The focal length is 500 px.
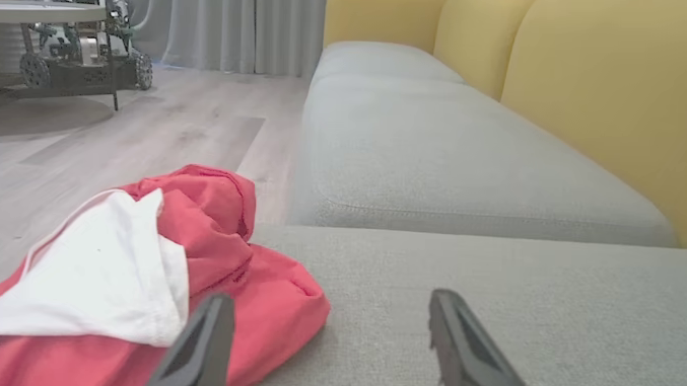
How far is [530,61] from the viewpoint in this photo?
1.505 m

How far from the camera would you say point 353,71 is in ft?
5.587

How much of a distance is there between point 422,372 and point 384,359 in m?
0.025

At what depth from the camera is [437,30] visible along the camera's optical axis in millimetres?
2811

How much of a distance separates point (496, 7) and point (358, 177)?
4.648ft

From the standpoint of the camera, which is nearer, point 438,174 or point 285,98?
point 438,174

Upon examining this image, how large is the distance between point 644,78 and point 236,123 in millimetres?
1836

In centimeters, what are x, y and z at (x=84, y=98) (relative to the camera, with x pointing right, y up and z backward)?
(-135.7, 49.4, -263.6)

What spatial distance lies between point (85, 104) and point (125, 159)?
0.949 metres

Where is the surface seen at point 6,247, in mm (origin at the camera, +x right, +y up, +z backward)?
(-804, -127, -1140)

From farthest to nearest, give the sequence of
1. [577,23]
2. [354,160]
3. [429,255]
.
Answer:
[577,23] > [354,160] > [429,255]

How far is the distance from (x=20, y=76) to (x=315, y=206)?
9.309 feet

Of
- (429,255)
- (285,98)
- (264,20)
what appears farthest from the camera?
(264,20)

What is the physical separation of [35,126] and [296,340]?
7.364 ft

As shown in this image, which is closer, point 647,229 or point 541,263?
point 541,263

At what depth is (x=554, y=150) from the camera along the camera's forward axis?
3.098ft

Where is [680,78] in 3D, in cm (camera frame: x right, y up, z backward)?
(54.7, 18.5, -84.2)

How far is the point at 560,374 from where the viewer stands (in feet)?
1.001

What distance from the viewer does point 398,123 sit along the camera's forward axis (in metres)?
1.005

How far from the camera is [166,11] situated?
12.309ft

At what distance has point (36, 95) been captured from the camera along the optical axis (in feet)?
7.471

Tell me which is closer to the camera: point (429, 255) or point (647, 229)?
point (429, 255)

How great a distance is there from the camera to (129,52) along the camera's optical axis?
114.71 inches
